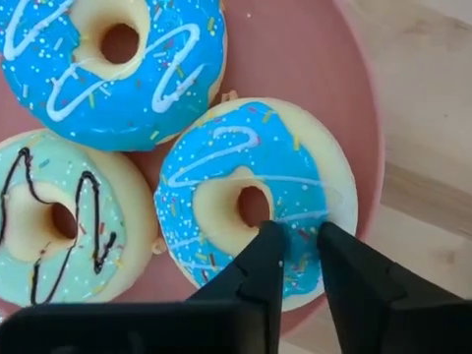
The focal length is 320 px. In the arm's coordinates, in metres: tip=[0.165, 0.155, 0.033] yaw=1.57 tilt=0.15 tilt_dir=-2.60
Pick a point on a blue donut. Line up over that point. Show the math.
Blue donut: at (249, 201)
Spot straight below the gripper: (301, 233)
Error right in the picture ≈ -0.020 m
Error up in the picture ≈ 0.005 m
Picture right, in the arm's axes = (cos(yaw), sin(yaw)) = (cos(1.57), sin(1.57)) = (0.001, 1.000)
Picture up, in the arm's axes = (-sin(yaw), cos(yaw)) = (-1.000, 0.001)
Move = error right × picture right + error up × picture up = -0.020 × (0.001, 1.000) + 0.005 × (-1.000, 0.001) = (-0.005, -0.020) m
Target = tip + move = (0.165, 0.155) + (-0.005, -0.020) = (0.160, 0.135) m
Length of the move = √((-0.005)² + (-0.020)²) = 0.021 m
Lined up to begin with (within 0.02 m)? 0.021 ≥ 0.02, so no
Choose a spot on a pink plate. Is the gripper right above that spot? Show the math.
Pink plate: at (342, 108)
Spot straight below the gripper: (301, 233)
Error right in the picture ≈ 0.016 m
Error up in the picture ≈ 0.041 m
Picture right, in the arm's axes = (cos(yaw), sin(yaw)) = (cos(1.57), sin(1.57)) = (0.001, 1.000)
Picture up, in the arm's axes = (-sin(yaw), cos(yaw)) = (-1.000, 0.001)
Move = error right × picture right + error up × picture up = 0.016 × (0.001, 1.000) + 0.041 × (-1.000, 0.001) = (-0.041, 0.016) m
Target = tip + move = (0.165, 0.155) + (-0.041, 0.016) = (0.124, 0.171) m
Length of the move = √((-0.041)² + 0.016²) = 0.044 m
Lined up (within 0.02 m)? 0.044 ≥ 0.02, so no
